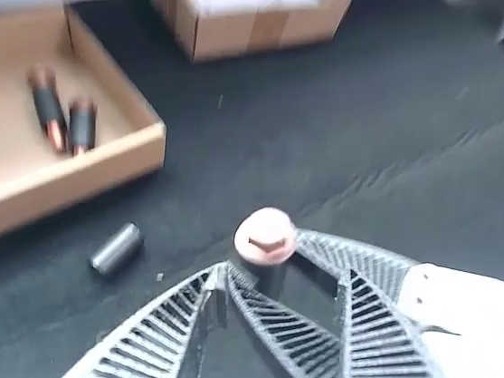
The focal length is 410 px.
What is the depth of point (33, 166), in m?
0.281
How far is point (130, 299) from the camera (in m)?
0.262
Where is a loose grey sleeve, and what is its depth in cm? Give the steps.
Location: (116, 249)
Endpoints: (96, 270), (139, 230)
Apparent size = sqrt((139 - 96)**2 + (270 - 230)**2) = 59 px
True size ~ 3.8 cm
Distance from the camera = focal length * true size / apparent size = 410 * 3.8 / 59 = 26.4 cm
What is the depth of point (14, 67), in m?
0.318
